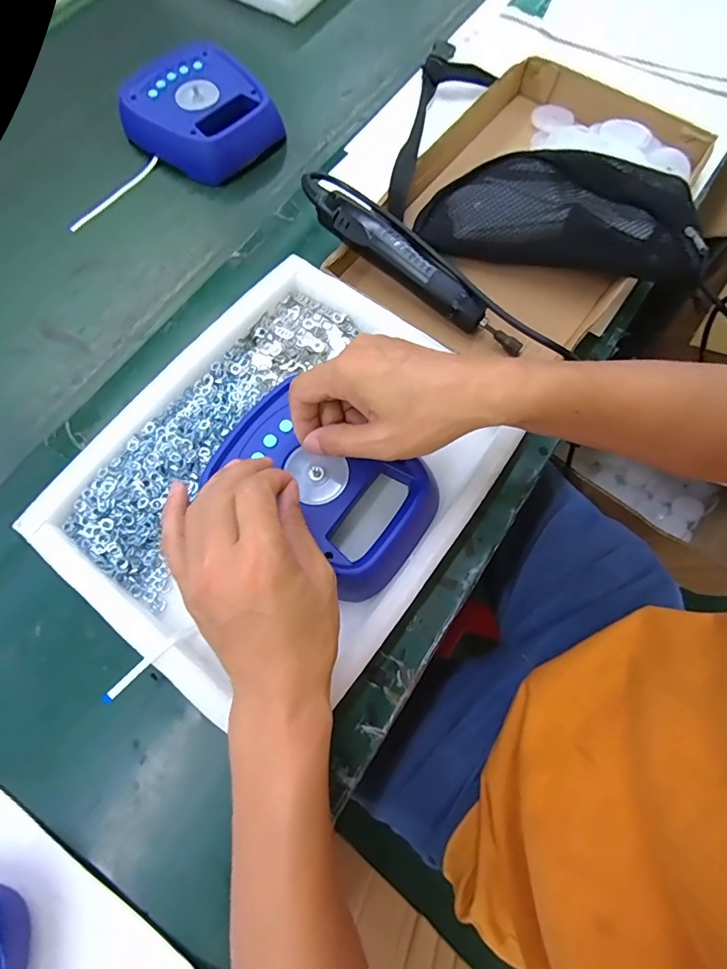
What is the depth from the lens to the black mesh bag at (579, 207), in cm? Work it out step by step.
Edge pixels: (416, 216), (708, 252)
Actual size across the line of sight ≈ 30.7 cm
Size in the image = sqrt((708 - 416)^2 + (252 - 216)^2) = 294 px
Focal length ≈ 460 px
Distance = focal length * actual size / size in the image = 460 * 30.7 / 294 = 48.0 cm
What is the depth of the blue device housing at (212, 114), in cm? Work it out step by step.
Edge pixels: (142, 151), (253, 74)
Actual size across the line of sight ≈ 16.6 cm
Size in the image = sqrt((253 - 142)^2 + (151 - 74)^2) = 135 px
Distance = focal length * actual size / size in the image = 460 * 16.6 / 135 = 56.6 cm
